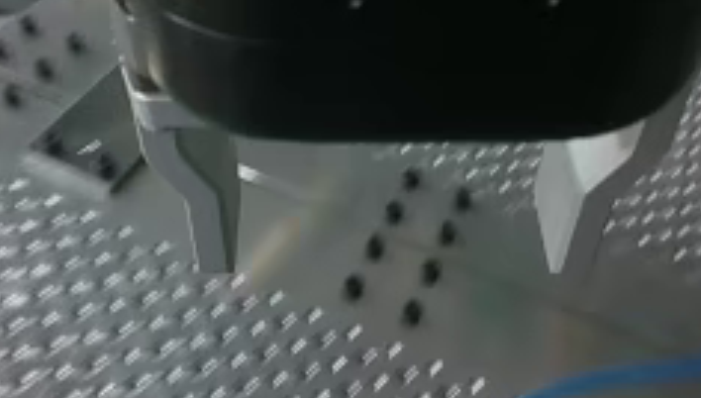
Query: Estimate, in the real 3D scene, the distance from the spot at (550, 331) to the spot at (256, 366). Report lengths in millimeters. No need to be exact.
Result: ~145mm
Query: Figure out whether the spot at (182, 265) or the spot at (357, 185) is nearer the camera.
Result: The spot at (182, 265)
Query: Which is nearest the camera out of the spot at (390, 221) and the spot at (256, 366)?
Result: The spot at (256, 366)
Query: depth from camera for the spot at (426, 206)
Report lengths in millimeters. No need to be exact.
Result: ~482mm
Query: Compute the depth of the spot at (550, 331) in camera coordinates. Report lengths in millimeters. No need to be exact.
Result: ~434mm
